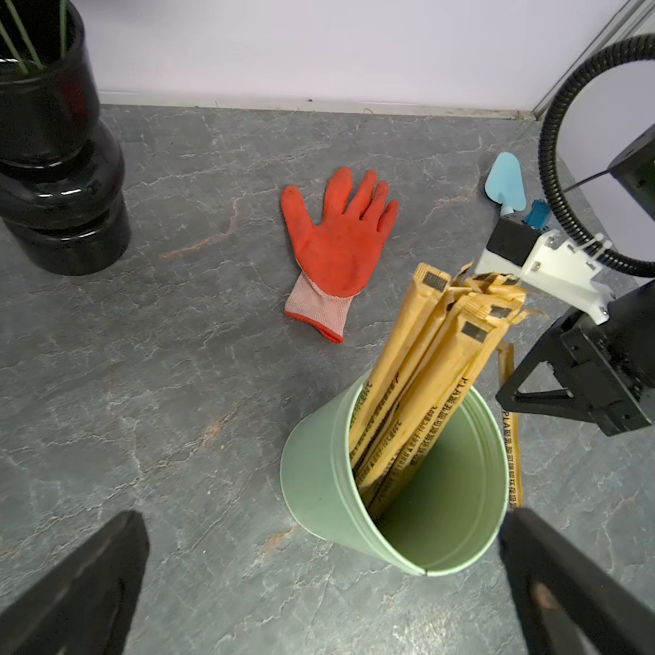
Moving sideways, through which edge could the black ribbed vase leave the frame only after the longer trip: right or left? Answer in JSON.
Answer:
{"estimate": "right"}
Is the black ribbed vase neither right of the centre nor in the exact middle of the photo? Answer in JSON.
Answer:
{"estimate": "yes"}
